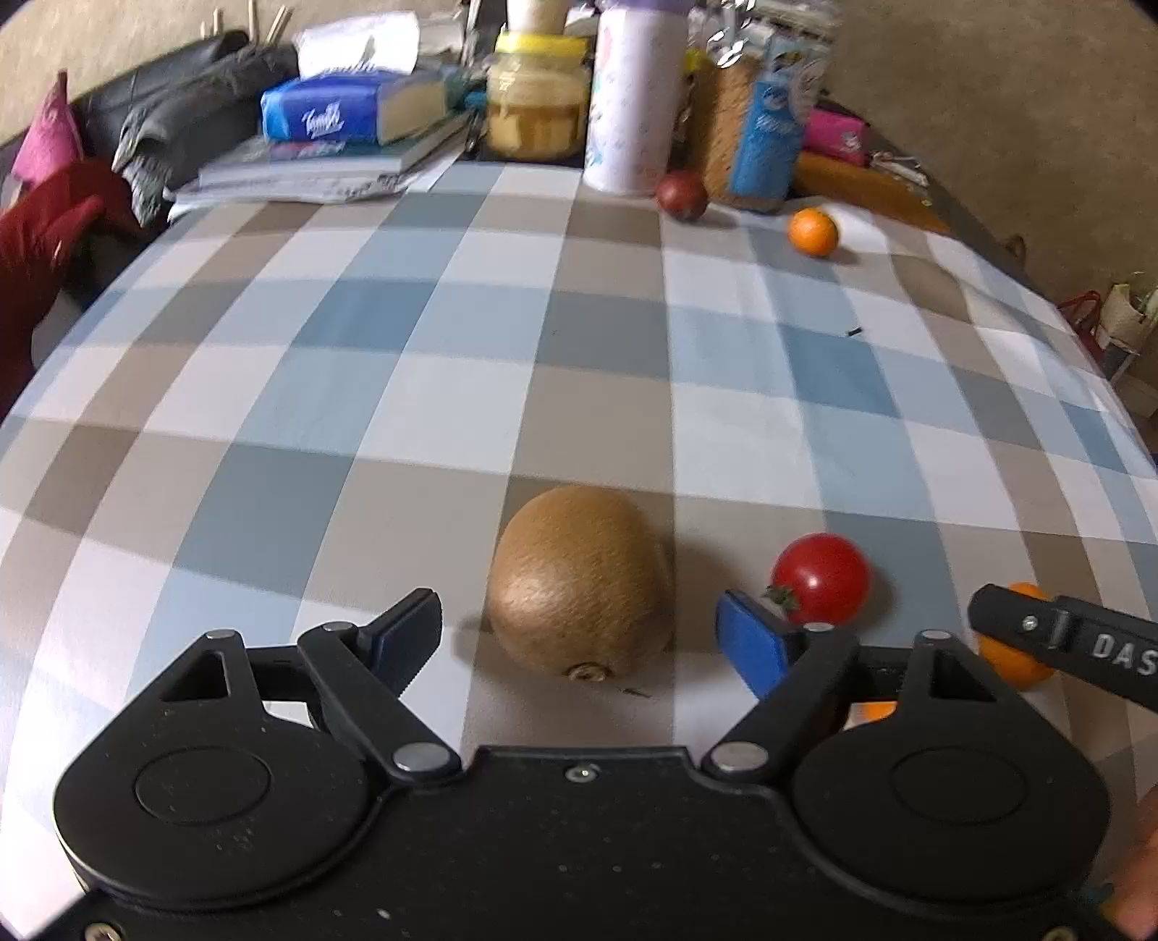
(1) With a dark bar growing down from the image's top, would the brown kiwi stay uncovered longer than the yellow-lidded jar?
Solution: Yes
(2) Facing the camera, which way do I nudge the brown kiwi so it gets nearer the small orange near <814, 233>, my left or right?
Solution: Left
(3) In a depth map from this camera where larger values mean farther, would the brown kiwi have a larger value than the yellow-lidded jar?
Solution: No
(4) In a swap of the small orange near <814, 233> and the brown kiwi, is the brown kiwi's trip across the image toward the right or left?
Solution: Right
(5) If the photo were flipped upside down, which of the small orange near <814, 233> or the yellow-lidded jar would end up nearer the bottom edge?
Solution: The yellow-lidded jar
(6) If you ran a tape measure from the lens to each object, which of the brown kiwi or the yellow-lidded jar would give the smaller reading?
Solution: The brown kiwi
